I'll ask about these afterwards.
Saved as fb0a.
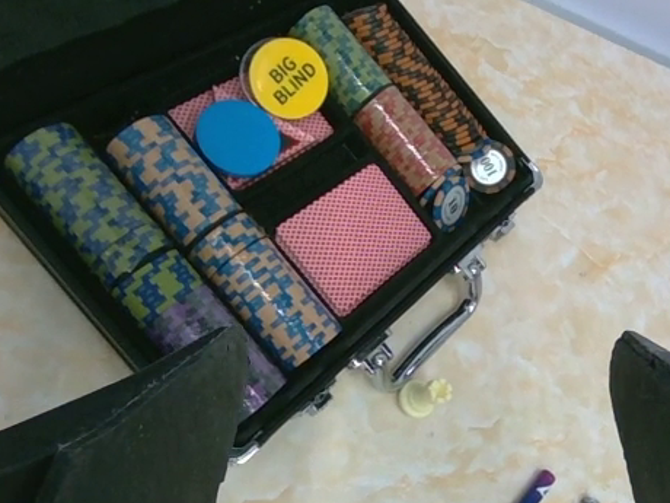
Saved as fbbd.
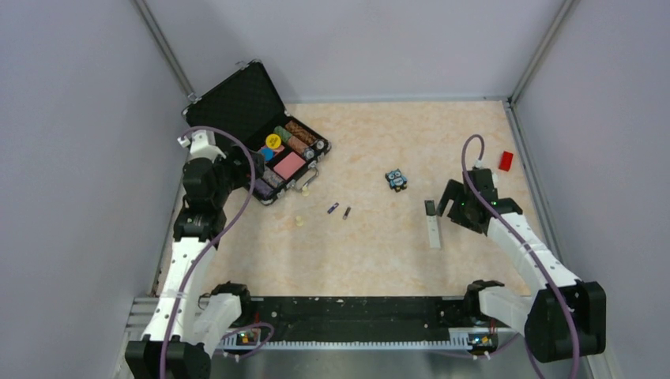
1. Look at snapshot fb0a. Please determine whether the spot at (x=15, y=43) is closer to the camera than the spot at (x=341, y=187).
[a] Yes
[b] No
a
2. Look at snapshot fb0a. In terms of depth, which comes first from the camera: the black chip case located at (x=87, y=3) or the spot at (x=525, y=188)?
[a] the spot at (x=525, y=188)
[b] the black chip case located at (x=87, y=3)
b
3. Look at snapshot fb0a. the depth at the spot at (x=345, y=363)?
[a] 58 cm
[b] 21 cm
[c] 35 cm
c
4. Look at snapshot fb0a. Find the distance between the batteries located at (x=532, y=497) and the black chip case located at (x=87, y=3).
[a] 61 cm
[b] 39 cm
b
